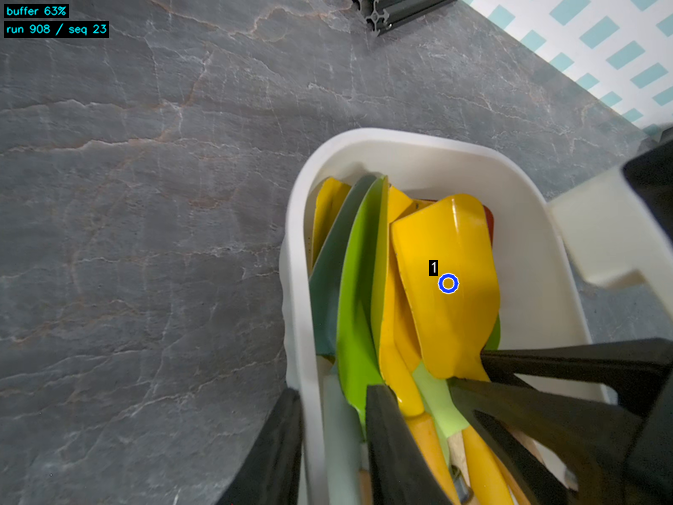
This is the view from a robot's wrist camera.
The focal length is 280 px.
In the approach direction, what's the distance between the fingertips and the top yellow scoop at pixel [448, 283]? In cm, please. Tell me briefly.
6.8 centimeters more.

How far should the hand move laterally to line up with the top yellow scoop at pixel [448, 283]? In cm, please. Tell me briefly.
From here, 6.6 centimeters right.

